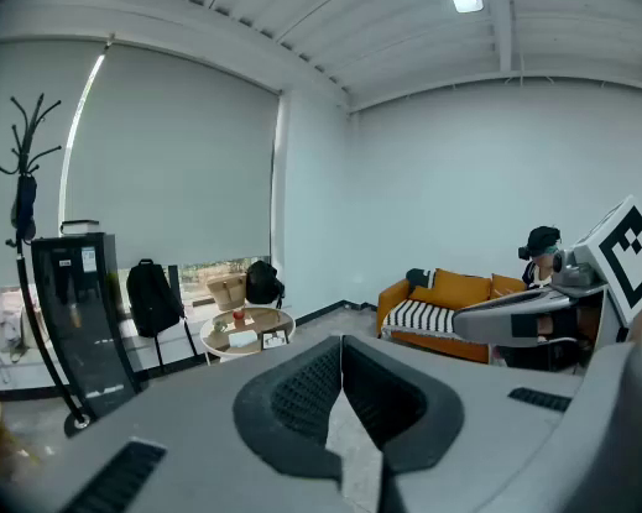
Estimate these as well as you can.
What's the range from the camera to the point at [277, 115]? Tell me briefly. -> Maybe 1.73 metres.
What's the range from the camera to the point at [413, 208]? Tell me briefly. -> Maybe 1.93 metres.
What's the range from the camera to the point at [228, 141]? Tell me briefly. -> Maybe 1.45 metres.
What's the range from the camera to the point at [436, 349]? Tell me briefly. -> Maybe 1.28 metres.
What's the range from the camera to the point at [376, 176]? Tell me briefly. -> Maybe 2.17 metres.
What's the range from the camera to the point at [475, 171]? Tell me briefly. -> Maybe 1.44 metres.
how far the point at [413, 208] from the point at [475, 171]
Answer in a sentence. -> The distance is about 0.78 metres.
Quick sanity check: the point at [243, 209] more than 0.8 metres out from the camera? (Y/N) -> Y
